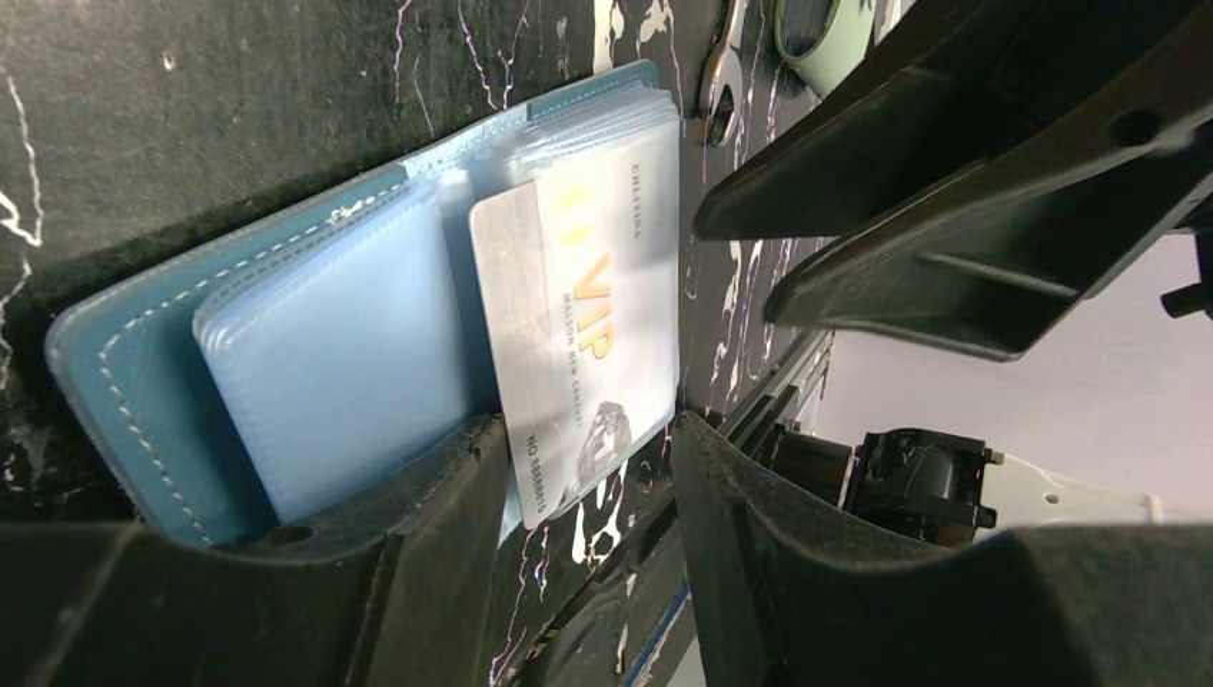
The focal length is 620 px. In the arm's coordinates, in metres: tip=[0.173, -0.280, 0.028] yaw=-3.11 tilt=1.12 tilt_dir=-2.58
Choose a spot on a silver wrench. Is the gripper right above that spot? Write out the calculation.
Silver wrench: at (721, 86)
Going straight down, the gripper lands at: (565, 417)
Offset right in the picture ≈ 0.126 m
Offset up in the picture ≈ 0.075 m
Picture right, in the arm's axes = (cos(yaw), sin(yaw)) = (cos(-3.11), sin(-3.11)) = (-1.000, -0.032)
Picture up, in the arm's axes = (-sin(yaw), cos(yaw)) = (0.032, -1.000)
Move = offset right · picture right + offset up · picture up = 0.126 · (-1.000, -0.032) + 0.075 · (0.032, -1.000) = (-0.124, -0.079) m
Target = tip + move = (0.173, -0.280) + (-0.124, -0.079) = (0.049, -0.359) m
Length of the move = √((-0.124)² + (-0.079)²) = 0.147 m
Lined up (within 0.02 m)? 0.147 ≥ 0.02, so no
